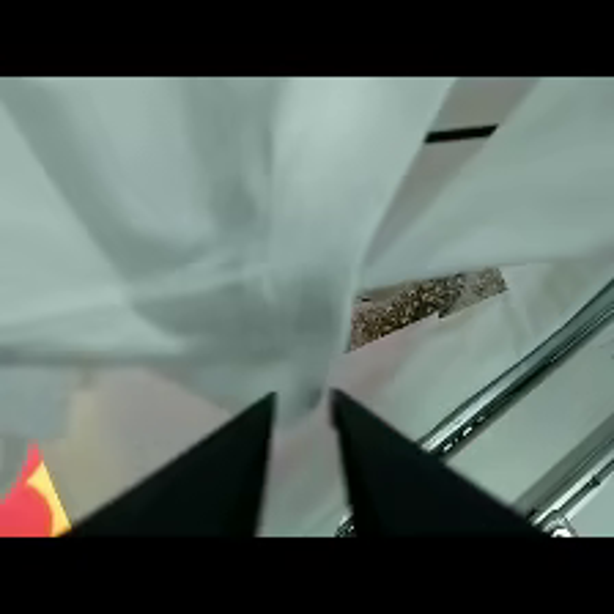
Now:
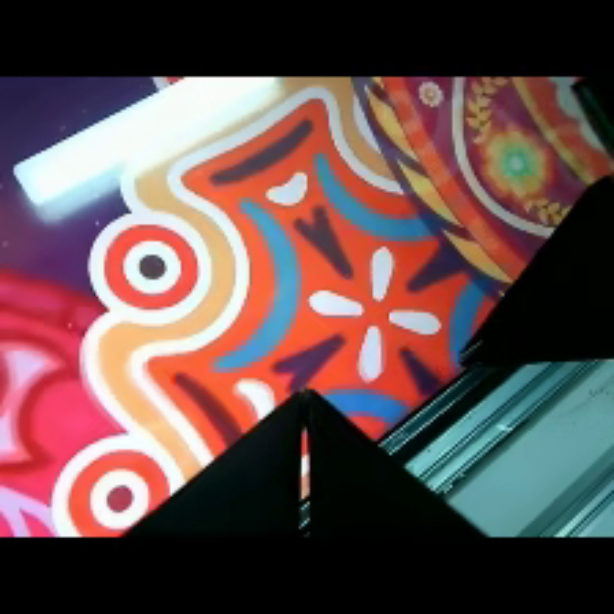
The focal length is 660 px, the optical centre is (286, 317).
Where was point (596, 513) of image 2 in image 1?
out of view
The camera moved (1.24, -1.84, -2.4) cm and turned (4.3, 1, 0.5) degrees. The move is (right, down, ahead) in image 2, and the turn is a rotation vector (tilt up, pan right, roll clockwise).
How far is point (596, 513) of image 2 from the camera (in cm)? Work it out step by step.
In image 1: out of view, so can't triangulate
Depth by eye ≈ 55.3 cm
